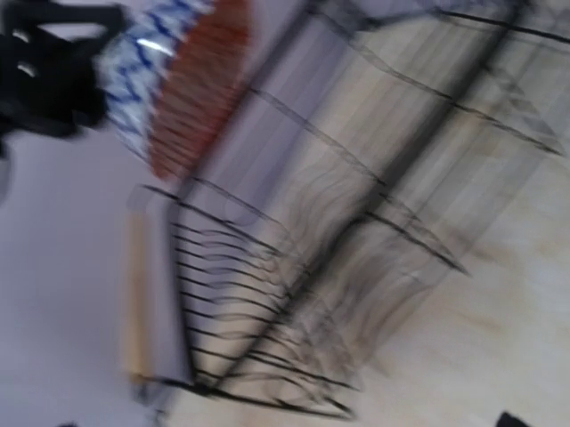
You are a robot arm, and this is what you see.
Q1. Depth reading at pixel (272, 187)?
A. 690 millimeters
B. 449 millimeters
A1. A

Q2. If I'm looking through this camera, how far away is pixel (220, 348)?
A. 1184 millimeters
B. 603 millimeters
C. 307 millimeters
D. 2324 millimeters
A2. B

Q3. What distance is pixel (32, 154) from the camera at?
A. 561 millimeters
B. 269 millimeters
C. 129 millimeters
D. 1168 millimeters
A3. A

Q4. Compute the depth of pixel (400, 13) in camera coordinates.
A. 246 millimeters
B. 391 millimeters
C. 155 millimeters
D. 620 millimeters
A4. D

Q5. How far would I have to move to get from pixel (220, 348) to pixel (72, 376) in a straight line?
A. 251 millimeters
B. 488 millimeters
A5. A

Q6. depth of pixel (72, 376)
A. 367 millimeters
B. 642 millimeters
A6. B

